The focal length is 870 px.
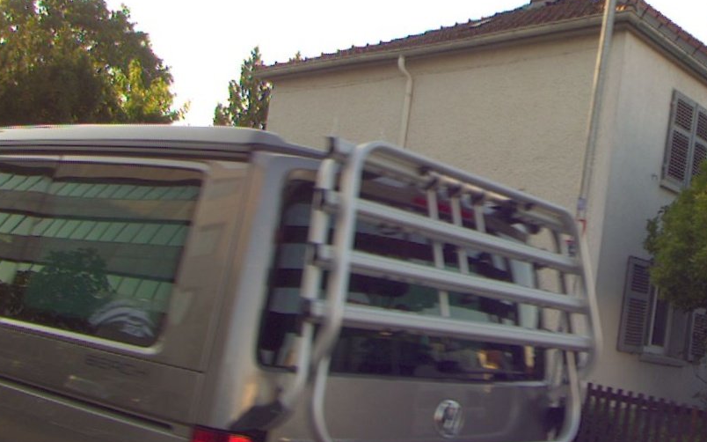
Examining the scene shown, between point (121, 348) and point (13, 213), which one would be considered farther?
point (13, 213)

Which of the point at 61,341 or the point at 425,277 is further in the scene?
the point at 61,341

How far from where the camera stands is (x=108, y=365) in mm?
2704

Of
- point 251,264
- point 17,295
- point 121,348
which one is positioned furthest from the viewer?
point 17,295

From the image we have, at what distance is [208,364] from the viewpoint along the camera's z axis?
2.44m

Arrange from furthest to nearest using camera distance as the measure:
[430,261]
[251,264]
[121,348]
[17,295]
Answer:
[17,295], [430,261], [121,348], [251,264]

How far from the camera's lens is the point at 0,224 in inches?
140

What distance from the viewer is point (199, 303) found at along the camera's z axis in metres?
2.54

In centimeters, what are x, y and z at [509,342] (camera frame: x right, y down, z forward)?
(56, 42, 306)

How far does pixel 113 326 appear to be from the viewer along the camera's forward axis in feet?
9.22

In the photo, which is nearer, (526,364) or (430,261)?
(430,261)

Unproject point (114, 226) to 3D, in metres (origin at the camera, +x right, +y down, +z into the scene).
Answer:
(-0.75, 0.03, 2.98)

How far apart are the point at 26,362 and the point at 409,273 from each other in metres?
1.38

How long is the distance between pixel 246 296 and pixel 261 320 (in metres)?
0.08

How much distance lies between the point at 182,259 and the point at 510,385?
1293mm

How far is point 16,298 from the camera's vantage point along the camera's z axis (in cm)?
328

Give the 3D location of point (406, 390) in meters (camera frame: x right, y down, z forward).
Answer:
(0.17, 0.52, 2.77)

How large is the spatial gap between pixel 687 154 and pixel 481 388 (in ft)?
37.3

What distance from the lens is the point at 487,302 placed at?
313cm

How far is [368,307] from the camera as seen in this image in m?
2.47

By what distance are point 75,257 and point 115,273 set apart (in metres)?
0.39

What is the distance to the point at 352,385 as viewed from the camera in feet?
8.70

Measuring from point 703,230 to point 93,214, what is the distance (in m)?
8.15
